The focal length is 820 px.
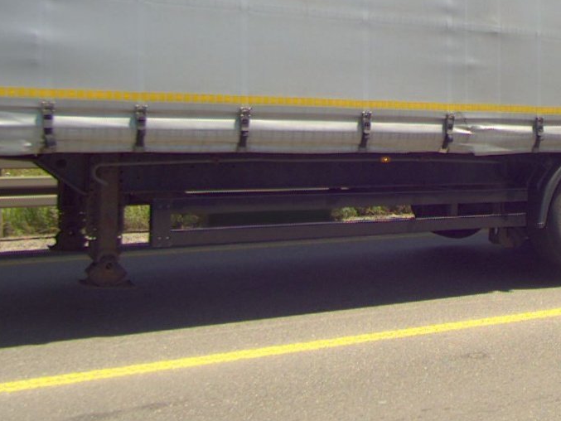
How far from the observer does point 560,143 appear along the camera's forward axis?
6.63m

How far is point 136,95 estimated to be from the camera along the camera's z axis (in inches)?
211

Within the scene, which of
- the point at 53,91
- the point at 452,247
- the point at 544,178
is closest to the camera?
the point at 53,91

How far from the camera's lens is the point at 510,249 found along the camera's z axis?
830 centimetres

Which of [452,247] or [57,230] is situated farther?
[452,247]

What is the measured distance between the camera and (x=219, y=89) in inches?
218

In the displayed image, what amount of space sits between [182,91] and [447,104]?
2.06 metres

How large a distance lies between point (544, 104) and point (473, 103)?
2.42ft

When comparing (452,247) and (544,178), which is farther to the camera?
(452,247)

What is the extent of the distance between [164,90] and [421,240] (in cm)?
435

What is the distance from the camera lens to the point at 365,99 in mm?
5861

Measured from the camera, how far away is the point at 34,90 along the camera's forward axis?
16.5 feet

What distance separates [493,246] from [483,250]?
341 millimetres

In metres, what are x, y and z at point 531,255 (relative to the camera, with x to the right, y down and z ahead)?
(2.52, 0.45, 7.98)

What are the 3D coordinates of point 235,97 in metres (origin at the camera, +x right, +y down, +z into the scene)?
(-0.28, -0.73, 5.52)

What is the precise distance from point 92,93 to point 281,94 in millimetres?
1230

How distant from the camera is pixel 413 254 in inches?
317

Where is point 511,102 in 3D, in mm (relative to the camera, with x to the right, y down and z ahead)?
(1869, -827, 6373)

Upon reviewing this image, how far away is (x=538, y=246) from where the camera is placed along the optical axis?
847 cm

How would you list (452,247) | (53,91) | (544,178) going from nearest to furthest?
(53,91), (544,178), (452,247)

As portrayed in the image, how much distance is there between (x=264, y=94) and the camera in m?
5.56

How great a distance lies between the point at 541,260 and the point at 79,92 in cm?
463
